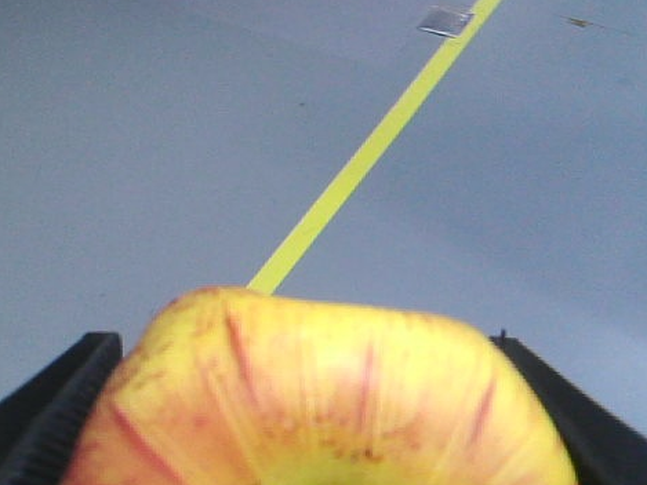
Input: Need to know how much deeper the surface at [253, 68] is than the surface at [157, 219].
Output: Around 0.30 meters.
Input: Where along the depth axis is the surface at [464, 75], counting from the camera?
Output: Around 1.71 meters.
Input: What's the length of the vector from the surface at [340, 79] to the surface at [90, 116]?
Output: Around 0.67 meters.
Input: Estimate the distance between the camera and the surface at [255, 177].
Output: Around 1.58 meters.
